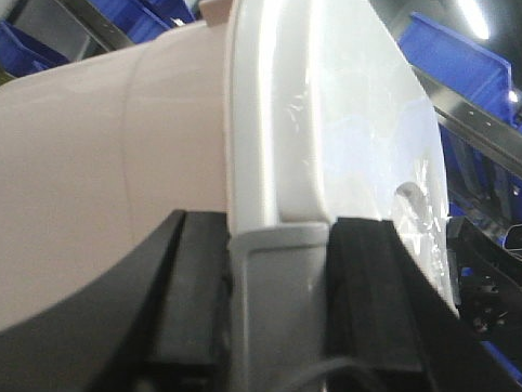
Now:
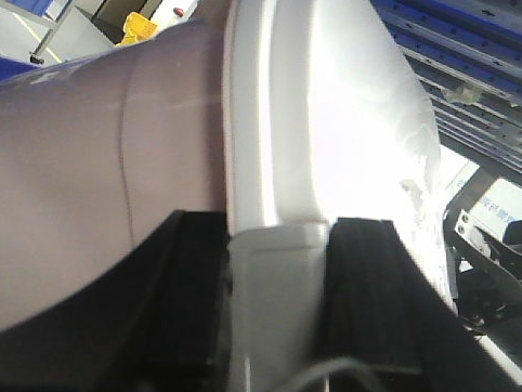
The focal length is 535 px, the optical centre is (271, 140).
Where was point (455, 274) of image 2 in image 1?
[457, 280]
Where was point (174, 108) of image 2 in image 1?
[175, 111]
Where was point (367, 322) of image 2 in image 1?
on the gripper
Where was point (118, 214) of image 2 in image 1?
[119, 217]
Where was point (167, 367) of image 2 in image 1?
[166, 366]
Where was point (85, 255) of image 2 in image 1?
[85, 257]
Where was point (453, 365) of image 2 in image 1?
on the gripper
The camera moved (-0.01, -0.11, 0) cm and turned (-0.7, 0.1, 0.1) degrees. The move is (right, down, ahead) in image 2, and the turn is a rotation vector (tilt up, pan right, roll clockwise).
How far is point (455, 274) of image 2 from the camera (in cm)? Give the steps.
Same point in image 1: (457, 280)
Lens distortion: small
With the camera's turn undone = (457, 280) rotated by (0.7, -0.1, -0.1) degrees = (456, 273)
Shift in x = 456 - 455 = 1 px, too small to triangulate
Depth by eye ≈ 41.3 cm
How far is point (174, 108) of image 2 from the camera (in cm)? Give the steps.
Same point in image 1: (175, 111)
Lens distortion: small
With the camera's turn undone = (175, 111) rotated by (0.7, -0.1, -0.1) degrees = (174, 105)
Shift in y = 105 - 108 = -3 px, too small to triangulate
Depth by eye ≈ 14.8 cm
